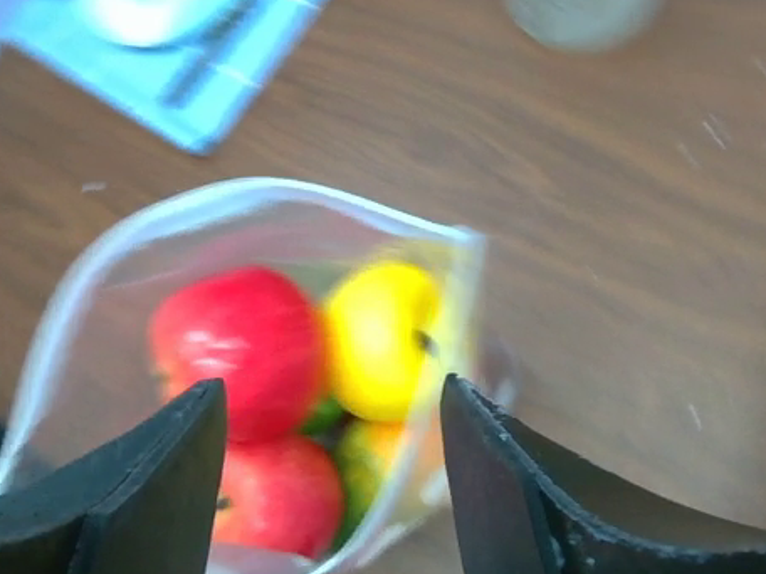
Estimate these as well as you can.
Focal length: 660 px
Quick one: lateral offset from the jaws to the apple at (241, 326)? I need it in mm.
left: 40
Tell me which way, left or right, the TCP should go for the yellow fruit at (382, 313).
right
Ignoring left-right and up-down, how far ahead of the fingers along the approach axis is the yellow fruit at (382, 313)? I need it in mm. Number only.
110
